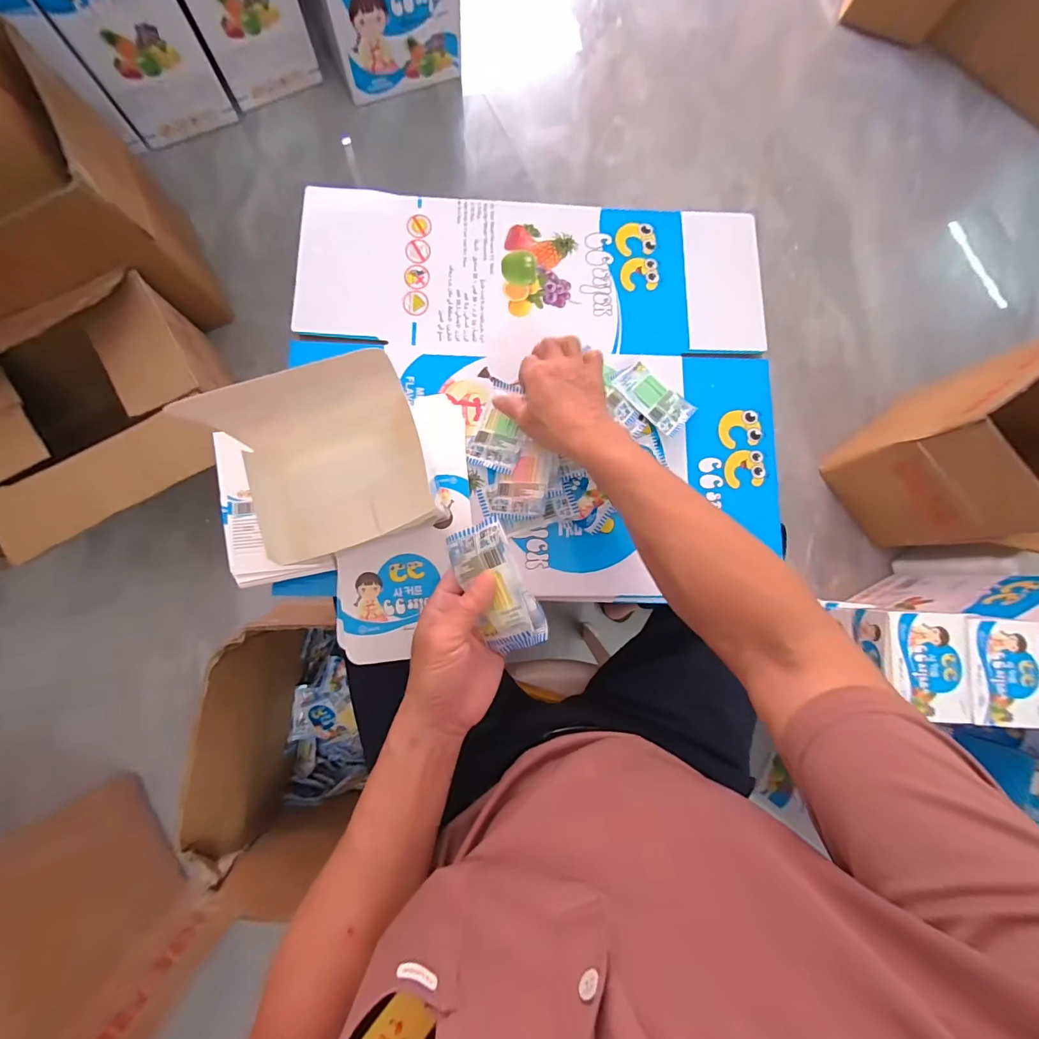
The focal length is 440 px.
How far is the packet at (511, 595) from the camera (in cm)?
36.9
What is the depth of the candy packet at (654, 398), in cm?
53.2
